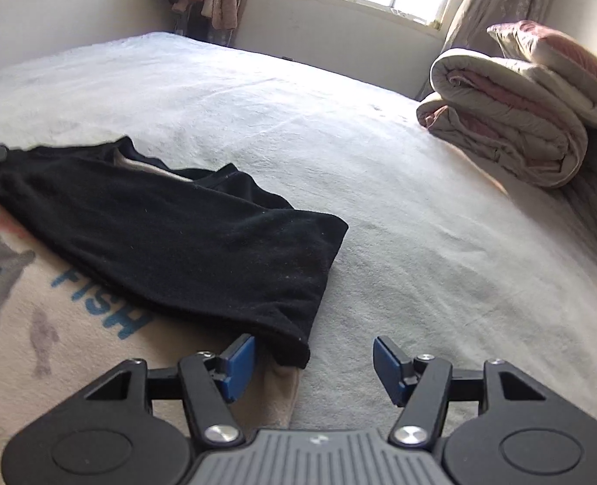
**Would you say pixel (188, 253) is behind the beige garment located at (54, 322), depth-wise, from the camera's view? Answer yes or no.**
yes

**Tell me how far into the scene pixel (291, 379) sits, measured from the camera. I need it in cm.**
Around 16.0 cm.

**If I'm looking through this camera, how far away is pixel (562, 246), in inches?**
Its depth is about 16.8 in.

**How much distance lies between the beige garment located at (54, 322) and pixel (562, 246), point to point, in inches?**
About 26.4 in.

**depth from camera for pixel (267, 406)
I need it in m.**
The depth is 0.151 m.

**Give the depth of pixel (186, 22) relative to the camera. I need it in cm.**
The camera is 205.6 cm from pixel (186, 22).

